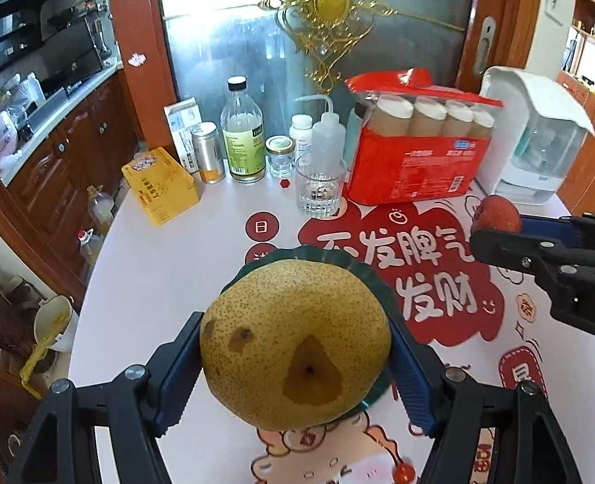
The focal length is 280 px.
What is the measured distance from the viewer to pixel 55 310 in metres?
0.914

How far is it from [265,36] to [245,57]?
0.189ft

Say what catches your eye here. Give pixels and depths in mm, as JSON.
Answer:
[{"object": "large speckled yellow pear", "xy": [296, 341], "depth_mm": 82}, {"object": "plate", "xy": [330, 255], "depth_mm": 398}]

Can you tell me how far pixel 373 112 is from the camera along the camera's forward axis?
36.3cm

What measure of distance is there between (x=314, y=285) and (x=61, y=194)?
1476 millimetres

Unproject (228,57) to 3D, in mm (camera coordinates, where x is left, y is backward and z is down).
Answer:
(130, -444, -353)

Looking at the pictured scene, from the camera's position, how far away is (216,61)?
0.444 meters

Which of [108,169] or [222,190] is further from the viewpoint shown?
[108,169]

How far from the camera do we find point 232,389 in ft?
0.266

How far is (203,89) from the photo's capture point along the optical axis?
0.480 m

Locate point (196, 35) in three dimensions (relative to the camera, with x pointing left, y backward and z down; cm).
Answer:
(18.6, -39.5, -38.4)

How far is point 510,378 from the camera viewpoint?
0.293 m

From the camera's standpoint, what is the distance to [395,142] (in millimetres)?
382

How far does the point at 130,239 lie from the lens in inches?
17.44

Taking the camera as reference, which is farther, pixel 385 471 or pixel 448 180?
pixel 448 180

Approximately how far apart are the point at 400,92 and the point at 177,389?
425 mm

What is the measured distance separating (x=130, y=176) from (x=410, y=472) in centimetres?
66.7

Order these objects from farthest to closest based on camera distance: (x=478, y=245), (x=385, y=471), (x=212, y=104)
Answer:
(x=212, y=104), (x=385, y=471), (x=478, y=245)
